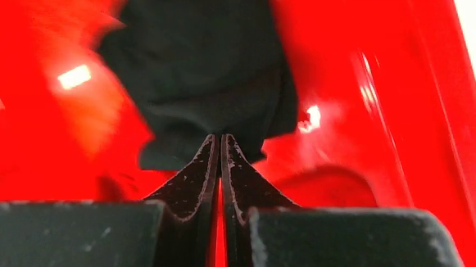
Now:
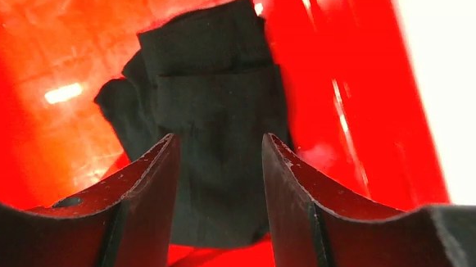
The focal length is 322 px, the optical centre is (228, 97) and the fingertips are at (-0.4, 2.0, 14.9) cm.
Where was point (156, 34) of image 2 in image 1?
out of view
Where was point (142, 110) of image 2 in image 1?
[140, 51]
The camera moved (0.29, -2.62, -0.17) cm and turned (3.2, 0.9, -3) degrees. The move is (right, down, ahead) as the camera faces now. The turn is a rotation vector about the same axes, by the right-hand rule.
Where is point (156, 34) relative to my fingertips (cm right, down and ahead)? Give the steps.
Same point in image 1: out of view, so can't triangulate
Depth ≈ 18.0 cm
Right of the camera = (x − centre x) × depth ÷ focal length = (156 − 228) × 18.0 ÷ 322 = -4.0 cm
Down from the camera = (y − centre y) × depth ÷ focal length = (34 − 97) × 18.0 ÷ 322 = -3.5 cm
From the fingertips = (right, down, depth) − fingertips = (-4.0, -3.5, 18.0) − (-0.4, 2.0, 14.9) = (-3.6, -5.5, 3.1) cm
Between the fingers? no
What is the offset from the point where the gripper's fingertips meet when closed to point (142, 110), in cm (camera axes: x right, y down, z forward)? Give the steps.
Same point in image 1: (140, 51)
Lens distortion: small
Without the rotation = (140, 51) rotated by (-3.2, -0.9, 3) degrees = (137, 64)
Parallax in y = 64 − 110 = -46 px
Pixels from centre = 64 − 97 = -33 px
Depth = (focal length × move down − pixels from centre × move ahead) ÷ parallax = (322 × (-2.62) − (-33) × (-0.17)) ÷ (-46) = (-843.64 − 5.61) ÷ (-46) = -849.25 ÷ (-46) = 18.5 cm
Right of the camera = (x − centre x) × depth ÷ focal length = (142 − 228) × 18.5 ÷ 322 = -4.9 cm
Down from the camera = (y − centre y) × depth ÷ focal length = (110 − 97) × 18.5 ÷ 322 = 0.7 cm
From the fingertips = (right, down, depth) − fingertips = (-4.9, 0.7, 18.5) − (-0.4, 2.0, 14.9) = (-4.5, -1.3, 3.6) cm
Between the fingers? no
